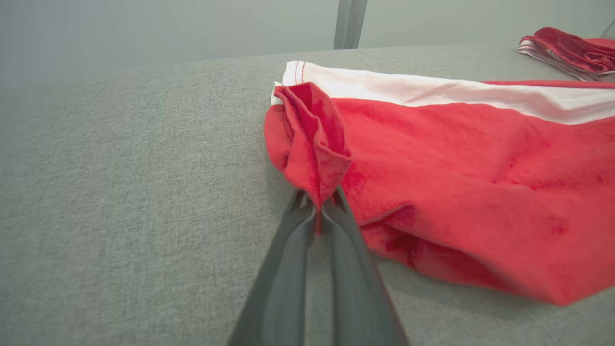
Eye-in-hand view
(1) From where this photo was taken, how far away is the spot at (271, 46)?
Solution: 0.556 meters
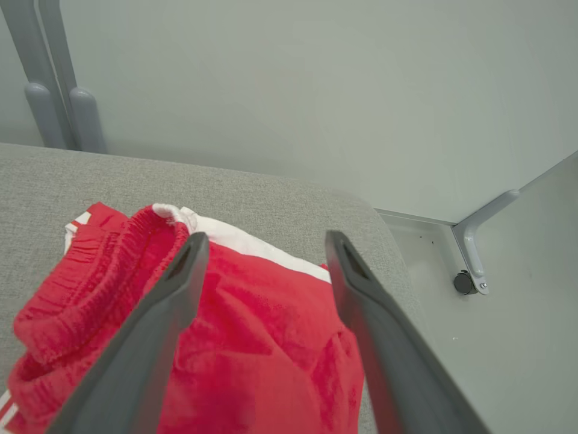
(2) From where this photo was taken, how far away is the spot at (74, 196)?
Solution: 0.242 meters
